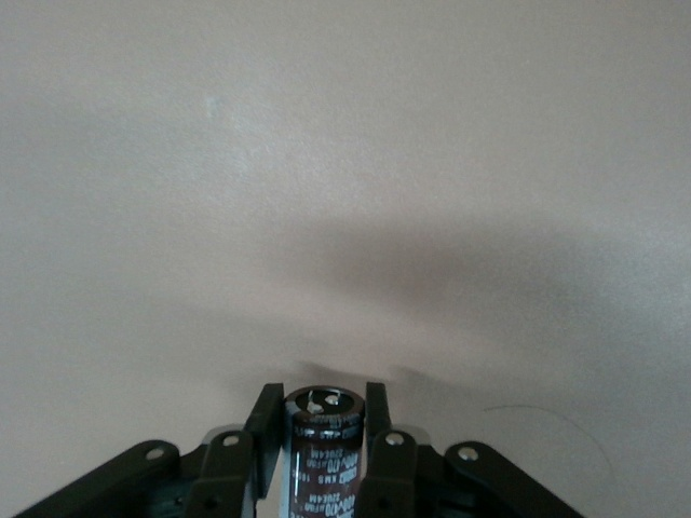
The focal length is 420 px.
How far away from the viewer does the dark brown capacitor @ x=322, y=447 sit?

approximately 14 cm

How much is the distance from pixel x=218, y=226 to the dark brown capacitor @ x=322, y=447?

approximately 10 cm

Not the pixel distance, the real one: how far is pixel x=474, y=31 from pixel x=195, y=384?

approximately 20 cm

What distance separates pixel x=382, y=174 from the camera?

approximately 18 cm

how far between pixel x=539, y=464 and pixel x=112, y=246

approximately 22 cm

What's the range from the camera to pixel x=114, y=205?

approximately 19 cm

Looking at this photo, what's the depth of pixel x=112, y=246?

approximately 19 cm

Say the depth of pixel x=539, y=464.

approximately 18 cm

